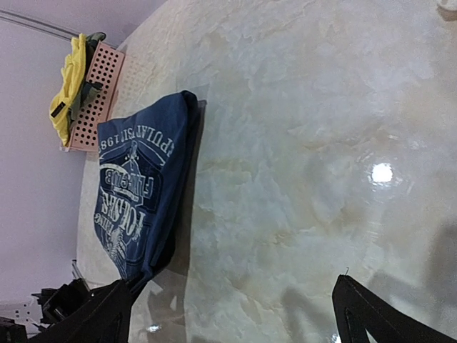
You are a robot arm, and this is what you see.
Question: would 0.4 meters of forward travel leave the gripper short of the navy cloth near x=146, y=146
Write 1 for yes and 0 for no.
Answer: 0

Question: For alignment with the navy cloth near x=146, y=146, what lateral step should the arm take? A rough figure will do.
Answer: Left by 10 centimeters

